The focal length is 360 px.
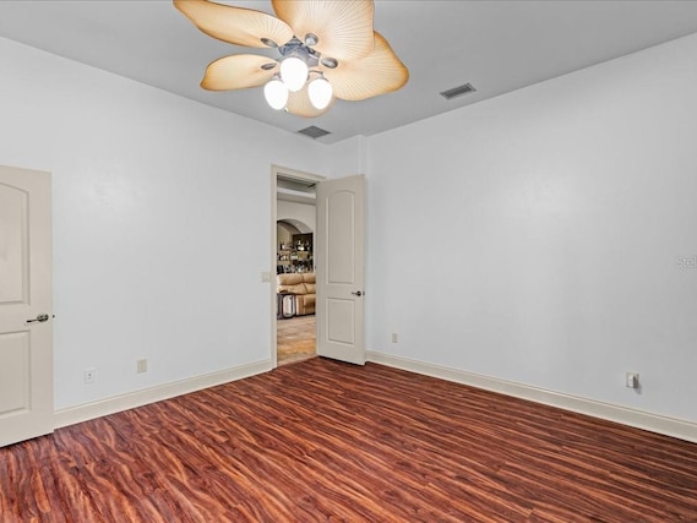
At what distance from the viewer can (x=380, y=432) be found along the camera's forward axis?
9.24 ft

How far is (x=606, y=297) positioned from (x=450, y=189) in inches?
71.8

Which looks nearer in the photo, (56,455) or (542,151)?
(56,455)

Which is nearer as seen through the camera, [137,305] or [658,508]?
[658,508]

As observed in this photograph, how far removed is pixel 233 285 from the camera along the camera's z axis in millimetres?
4094

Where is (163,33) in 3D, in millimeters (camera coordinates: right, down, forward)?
(-1347, -1657, 2641)

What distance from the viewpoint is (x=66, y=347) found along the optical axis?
2956mm

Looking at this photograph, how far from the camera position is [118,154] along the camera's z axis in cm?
325

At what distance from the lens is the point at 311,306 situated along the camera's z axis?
28.7ft

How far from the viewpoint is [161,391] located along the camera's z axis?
3.47m

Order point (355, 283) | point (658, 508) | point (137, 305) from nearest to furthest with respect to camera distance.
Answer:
point (658, 508), point (137, 305), point (355, 283)

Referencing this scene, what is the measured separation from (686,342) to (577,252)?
98 cm

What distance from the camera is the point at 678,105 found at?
9.10 feet

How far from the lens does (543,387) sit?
3.41m

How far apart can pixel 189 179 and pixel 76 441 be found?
2447mm

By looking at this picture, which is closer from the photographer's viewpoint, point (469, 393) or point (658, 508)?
point (658, 508)

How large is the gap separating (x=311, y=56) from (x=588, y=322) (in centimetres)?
304

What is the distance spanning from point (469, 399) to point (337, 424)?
136cm

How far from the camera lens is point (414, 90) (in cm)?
357

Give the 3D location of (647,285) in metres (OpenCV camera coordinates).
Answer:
(2.36, 0.19, 2.90)

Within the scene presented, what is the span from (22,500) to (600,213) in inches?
175

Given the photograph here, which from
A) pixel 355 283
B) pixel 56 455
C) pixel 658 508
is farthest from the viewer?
pixel 355 283

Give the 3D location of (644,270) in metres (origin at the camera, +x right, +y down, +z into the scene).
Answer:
(2.35, 0.07, 2.91)
